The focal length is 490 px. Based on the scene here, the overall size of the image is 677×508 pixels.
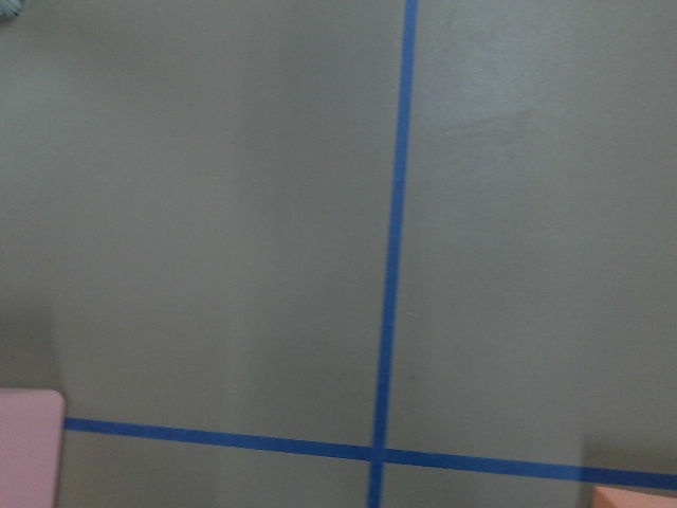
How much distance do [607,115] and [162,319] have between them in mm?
376

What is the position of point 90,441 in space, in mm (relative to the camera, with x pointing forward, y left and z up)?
(384, 196, -150)

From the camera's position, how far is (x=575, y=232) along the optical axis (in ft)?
1.164

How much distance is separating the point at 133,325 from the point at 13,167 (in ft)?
0.612

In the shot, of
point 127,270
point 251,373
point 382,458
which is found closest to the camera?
point 382,458

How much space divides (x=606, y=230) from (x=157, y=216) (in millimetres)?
348

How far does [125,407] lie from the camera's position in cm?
38.4

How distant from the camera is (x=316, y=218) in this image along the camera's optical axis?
0.384 metres

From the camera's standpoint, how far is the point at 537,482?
1.098 feet

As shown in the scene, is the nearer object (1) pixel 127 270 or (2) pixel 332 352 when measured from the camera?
(2) pixel 332 352

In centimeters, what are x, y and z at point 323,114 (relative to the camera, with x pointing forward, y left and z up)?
(39.6, 1.3, 11.1)

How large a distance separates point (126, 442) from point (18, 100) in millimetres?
319

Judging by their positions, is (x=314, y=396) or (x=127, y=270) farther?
(x=127, y=270)

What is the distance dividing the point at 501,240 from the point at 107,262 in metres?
0.316

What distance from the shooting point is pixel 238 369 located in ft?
1.232

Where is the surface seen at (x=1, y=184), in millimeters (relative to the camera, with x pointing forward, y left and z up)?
(431, 299, 60)

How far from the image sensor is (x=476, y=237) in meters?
0.364

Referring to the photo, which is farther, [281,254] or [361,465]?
[281,254]

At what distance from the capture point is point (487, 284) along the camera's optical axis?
35.8cm

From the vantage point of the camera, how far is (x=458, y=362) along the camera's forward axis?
1.159 ft

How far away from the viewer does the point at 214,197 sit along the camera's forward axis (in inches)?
15.73

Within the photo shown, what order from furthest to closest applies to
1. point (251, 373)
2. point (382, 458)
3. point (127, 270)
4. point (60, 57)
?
point (60, 57) → point (127, 270) → point (251, 373) → point (382, 458)

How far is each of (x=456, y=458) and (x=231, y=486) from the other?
16.7 centimetres
